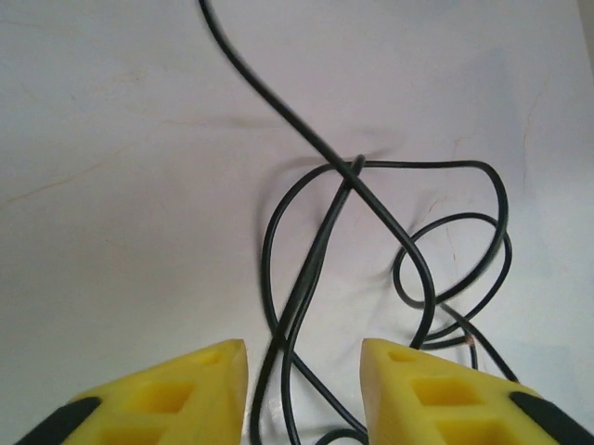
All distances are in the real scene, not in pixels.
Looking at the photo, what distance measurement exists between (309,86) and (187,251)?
9.2cm

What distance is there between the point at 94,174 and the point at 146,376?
6.2 cm

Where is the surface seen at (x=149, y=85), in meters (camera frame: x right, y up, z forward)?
(-0.048, 0.045, 0.118)

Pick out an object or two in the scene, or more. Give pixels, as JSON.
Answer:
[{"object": "black cables", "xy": [316, 241]}]

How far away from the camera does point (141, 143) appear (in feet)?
0.375

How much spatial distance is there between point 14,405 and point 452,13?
12.38 inches

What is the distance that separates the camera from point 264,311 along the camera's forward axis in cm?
13.3

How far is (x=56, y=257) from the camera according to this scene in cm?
9.6

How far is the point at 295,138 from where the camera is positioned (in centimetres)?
15.3

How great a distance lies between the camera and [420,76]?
22.1 centimetres

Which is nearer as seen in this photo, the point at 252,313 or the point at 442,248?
the point at 252,313

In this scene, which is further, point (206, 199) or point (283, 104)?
point (283, 104)

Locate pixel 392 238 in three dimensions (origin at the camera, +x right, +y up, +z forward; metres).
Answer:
(0.047, -0.008, 0.183)

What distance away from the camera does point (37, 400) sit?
0.296ft

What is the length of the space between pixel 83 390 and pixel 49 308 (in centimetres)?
2.4

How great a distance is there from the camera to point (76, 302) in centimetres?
9.8

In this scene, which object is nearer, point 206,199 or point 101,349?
point 101,349

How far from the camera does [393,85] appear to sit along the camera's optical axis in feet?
0.662
